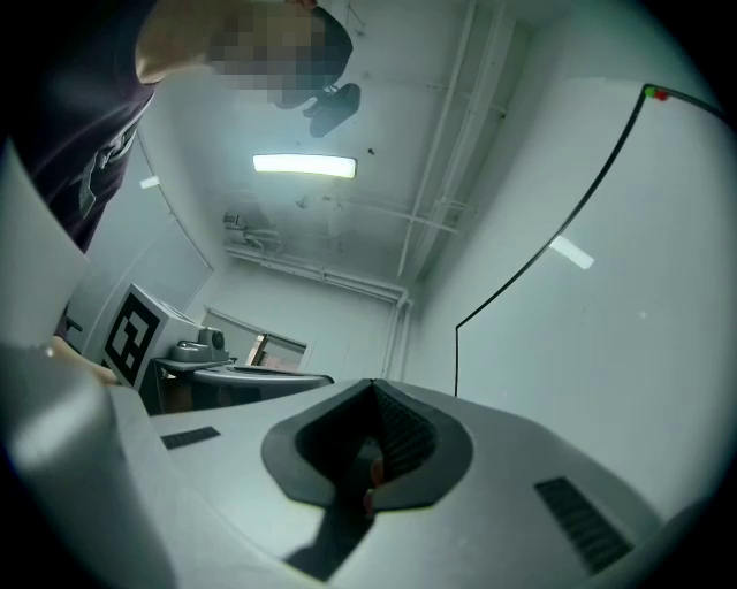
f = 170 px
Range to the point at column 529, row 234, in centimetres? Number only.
79
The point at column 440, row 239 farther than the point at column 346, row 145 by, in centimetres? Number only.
69
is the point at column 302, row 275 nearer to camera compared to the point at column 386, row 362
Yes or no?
No.
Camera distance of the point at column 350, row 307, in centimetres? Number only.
277
